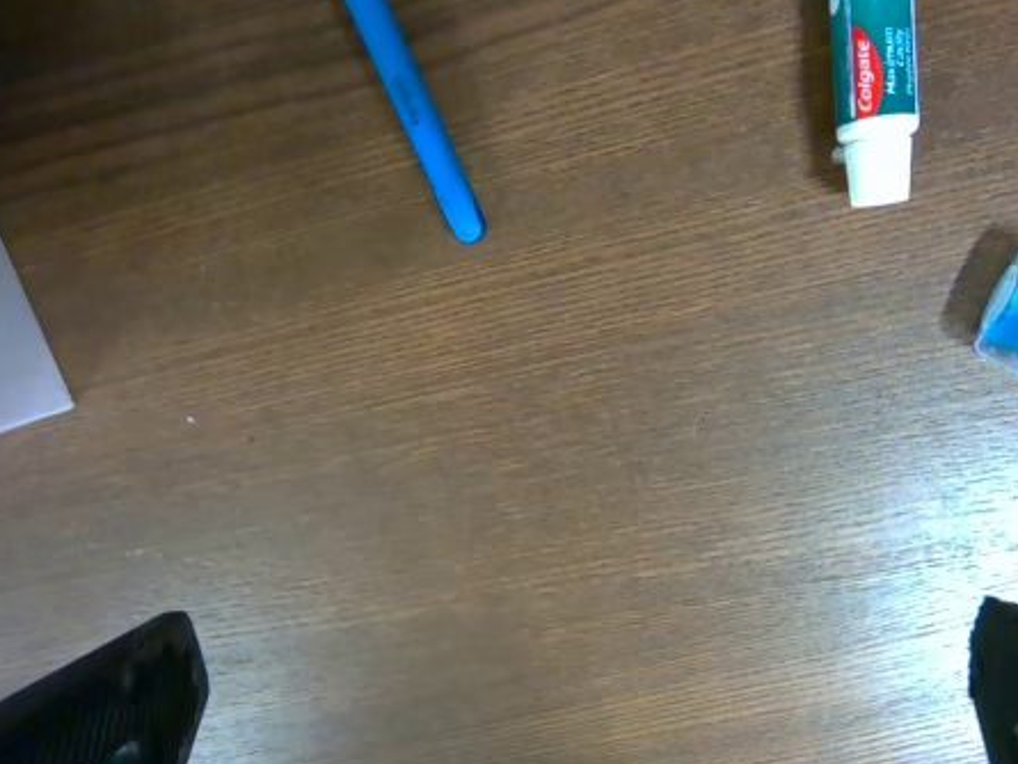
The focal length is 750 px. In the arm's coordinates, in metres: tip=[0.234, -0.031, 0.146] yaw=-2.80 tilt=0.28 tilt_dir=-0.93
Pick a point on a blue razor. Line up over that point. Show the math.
Blue razor: pixel (406, 99)
Going straight down, the gripper lands at: (601, 412)
Gap right in the image ~ -0.060 m
Gap up in the image ~ 0.098 m
Image right, in the arm's axes = (cos(yaw), sin(yaw)) = (cos(-2.80), sin(-2.80)) = (-0.942, -0.335)
Image up, in the arm's axes = (-sin(yaw), cos(yaw)) = (0.335, -0.942)
Move = gap right * image right + gap up * image up = -0.060 * (-0.942, -0.335) + 0.098 * (0.335, -0.942) = (0.089, -0.072) m
Goal = tip + move = (0.234, -0.031) + (0.089, -0.072) = (0.323, -0.103) m
Length of the move = sqrt(0.089**2 + (-0.072)**2) = 0.114 m
Lined up before moving (within 0.02 m)? 0.114 >= 0.02, so no
